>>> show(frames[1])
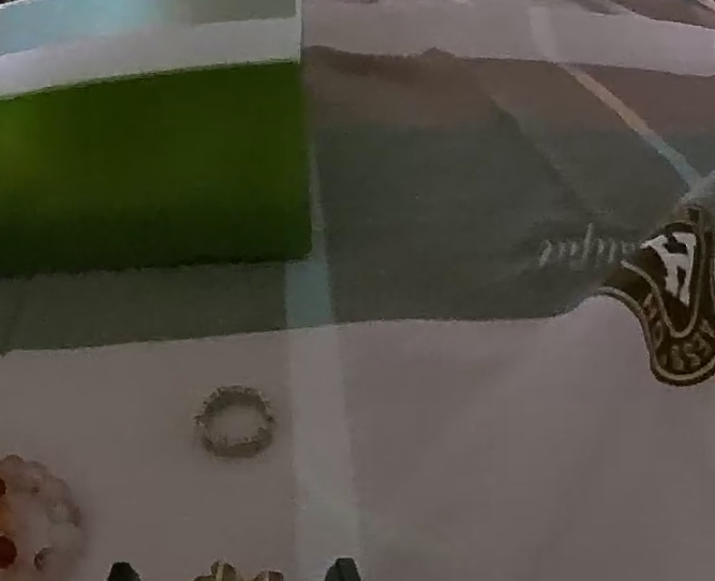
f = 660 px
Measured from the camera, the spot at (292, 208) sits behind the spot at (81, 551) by 0.083 m.
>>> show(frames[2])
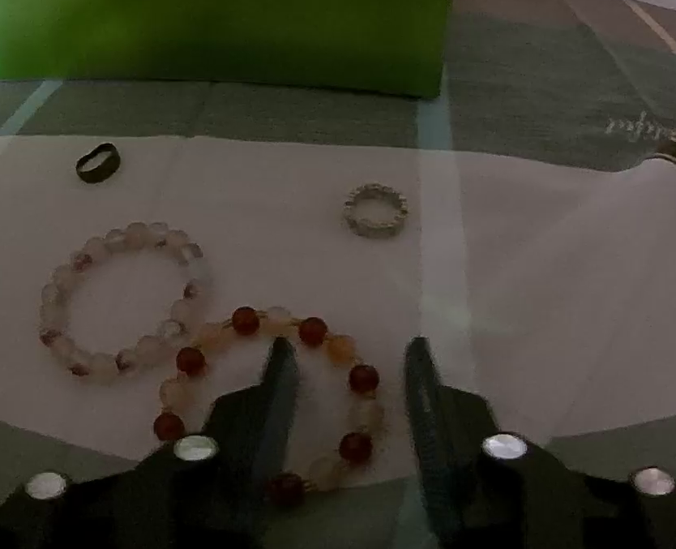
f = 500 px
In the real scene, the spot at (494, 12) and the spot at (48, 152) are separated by 0.289 m, point to point.
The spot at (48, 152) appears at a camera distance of 0.195 m.
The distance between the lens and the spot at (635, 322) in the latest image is 0.142 m.
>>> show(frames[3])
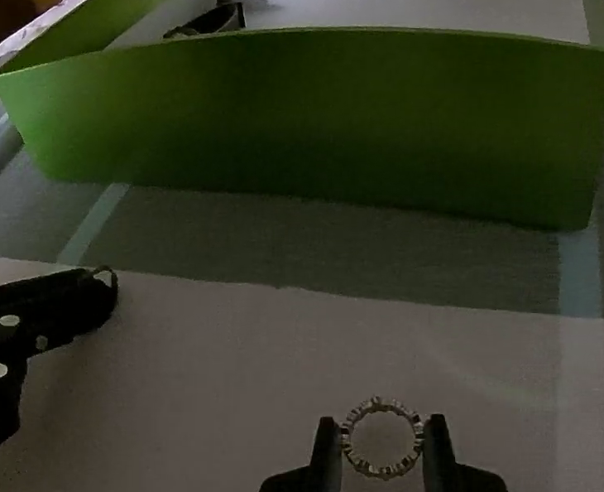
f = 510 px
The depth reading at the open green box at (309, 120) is 0.173 m.
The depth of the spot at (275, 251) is 0.191 m.
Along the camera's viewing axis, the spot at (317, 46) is 0.149 m out.
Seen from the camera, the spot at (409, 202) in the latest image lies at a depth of 0.186 m.
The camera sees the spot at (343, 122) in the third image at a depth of 0.168 m.
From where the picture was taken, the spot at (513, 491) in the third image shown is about 0.113 m away.
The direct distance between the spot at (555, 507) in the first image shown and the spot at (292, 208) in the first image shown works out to 0.128 m.
